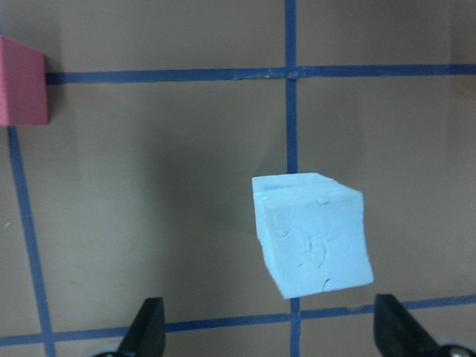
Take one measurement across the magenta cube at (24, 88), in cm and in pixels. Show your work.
True span ≈ 5.8 cm
Edges: (24, 45), (24, 124)
Span in pixels = 124 - 45 = 79 px
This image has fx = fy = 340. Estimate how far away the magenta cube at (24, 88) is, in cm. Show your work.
Depth = focal length × true span / span in pixels = 340 × 5.8 / 79 = 25.0 cm
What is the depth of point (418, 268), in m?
0.350
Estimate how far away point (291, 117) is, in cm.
31.3
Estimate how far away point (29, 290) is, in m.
0.317
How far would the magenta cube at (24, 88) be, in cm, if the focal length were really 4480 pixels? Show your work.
Depth = focal length × true span / span in pixels = 4480 × 5.8 / 79 = 328.9 cm
